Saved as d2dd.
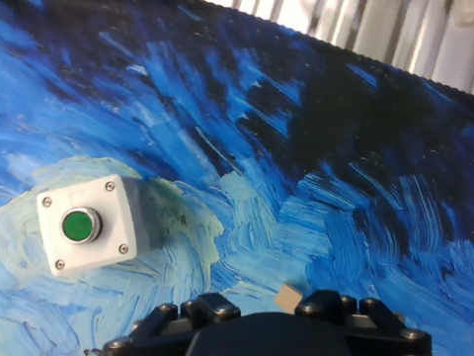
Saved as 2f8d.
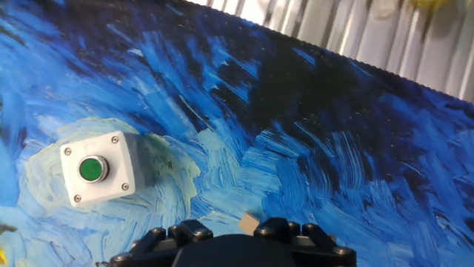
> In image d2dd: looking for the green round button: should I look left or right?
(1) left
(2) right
(1)
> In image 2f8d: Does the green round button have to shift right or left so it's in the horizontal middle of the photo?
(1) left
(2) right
(2)
